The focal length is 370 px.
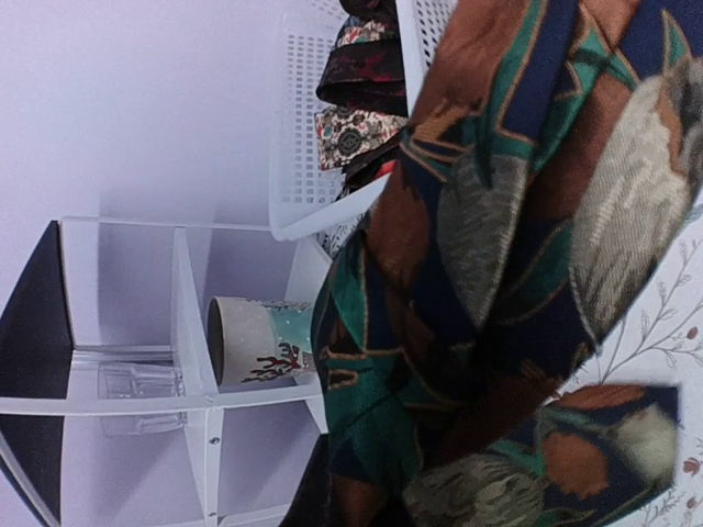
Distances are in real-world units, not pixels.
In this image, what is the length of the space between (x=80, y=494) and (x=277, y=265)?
46.8 centimetres

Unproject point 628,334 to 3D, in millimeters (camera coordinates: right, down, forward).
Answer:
(171, 46, 181)

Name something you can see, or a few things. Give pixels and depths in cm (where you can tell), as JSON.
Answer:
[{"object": "printed cup", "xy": [258, 342], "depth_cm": 33.6}, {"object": "tie", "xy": [494, 253]}]

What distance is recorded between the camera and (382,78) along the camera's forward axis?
316 millimetres

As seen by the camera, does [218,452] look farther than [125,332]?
No

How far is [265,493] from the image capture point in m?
0.402

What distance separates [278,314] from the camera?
0.359 meters

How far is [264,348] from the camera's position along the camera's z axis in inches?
13.34

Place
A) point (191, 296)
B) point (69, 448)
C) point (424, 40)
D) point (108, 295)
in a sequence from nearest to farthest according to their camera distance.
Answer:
point (424, 40)
point (191, 296)
point (69, 448)
point (108, 295)

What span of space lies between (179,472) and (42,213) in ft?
1.340

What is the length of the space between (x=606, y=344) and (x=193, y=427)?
0.328m

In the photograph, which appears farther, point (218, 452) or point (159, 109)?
point (159, 109)

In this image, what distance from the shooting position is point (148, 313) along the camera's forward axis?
558 mm

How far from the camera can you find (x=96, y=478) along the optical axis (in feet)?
1.030

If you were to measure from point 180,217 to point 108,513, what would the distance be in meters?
0.417

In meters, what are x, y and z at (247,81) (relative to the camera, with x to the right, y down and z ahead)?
(-0.147, -0.259, 0.497)

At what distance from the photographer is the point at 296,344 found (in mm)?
357

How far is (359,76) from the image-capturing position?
0.323 m
